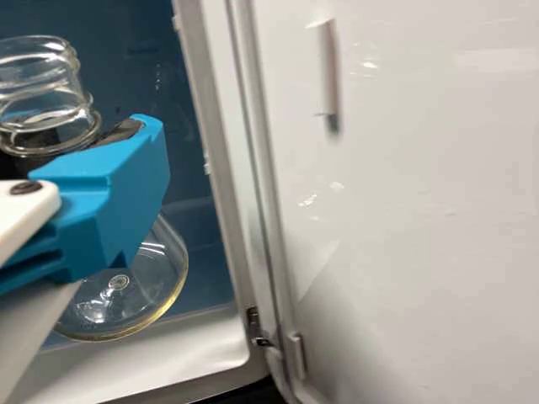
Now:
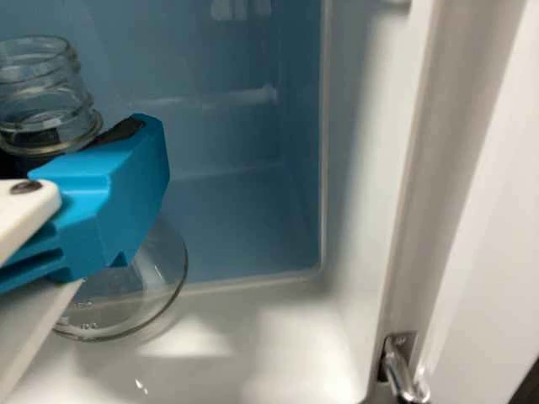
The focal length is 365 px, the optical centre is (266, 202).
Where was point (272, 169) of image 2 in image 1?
[213, 246]
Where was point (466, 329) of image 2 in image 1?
[260, 290]
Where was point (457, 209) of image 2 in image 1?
[244, 239]
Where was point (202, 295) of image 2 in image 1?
[162, 325]
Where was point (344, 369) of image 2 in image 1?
[241, 348]
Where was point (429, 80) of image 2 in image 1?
[219, 195]
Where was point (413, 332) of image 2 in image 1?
[255, 306]
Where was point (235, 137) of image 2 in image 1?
[186, 228]
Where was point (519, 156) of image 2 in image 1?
[245, 217]
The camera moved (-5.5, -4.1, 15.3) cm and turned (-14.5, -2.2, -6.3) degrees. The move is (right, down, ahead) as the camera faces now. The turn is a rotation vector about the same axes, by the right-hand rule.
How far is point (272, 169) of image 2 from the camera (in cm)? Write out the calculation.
In image 1: (213, 246)
Lens distortion: small
With the camera's turn undone = (213, 246) rotated by (14.5, 2.2, 6.3) degrees = (228, 148)
Shift in x = 228 − 272 = -44 px
Pixels from centre = 228 − 266 = -38 px
Depth = (focal length × move right − pixels from centre × move ahead) ÷ shift = (365 × (-5.5) − (-38) × 15.3) ÷ (-44) = (-2007.5 − (-581.4)) ÷ (-44) = -1426.1 ÷ (-44) = 32.4 cm
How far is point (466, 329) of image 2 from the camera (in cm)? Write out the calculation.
In image 1: (260, 290)
Lens distortion: small
With the camera's turn undone = (260, 290) rotated by (14.5, 2.2, 6.3) degrees = (270, 196)
Shift in x = 270 − 466 = -196 px
Pixels from centre = 270 − 266 = 4 px
Depth = (focal length × move right − pixels from centre × move ahead) ÷ shift = (365 × (-5.5) − 4 × 15.3) ÷ (-196) = (-2007.5 − 61.2) ÷ (-196) = -2068.7 ÷ (-196) = 10.6 cm
